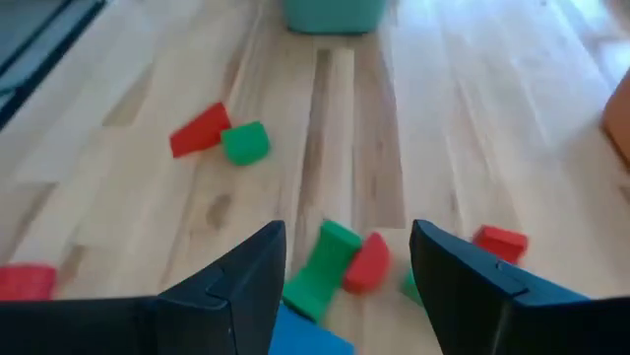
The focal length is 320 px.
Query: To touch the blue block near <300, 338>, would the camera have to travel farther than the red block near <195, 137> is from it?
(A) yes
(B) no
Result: (B) no
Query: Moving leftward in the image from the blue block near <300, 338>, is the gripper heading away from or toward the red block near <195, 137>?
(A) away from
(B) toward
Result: (B) toward
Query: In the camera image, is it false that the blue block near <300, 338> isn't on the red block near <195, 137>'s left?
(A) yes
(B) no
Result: (B) no
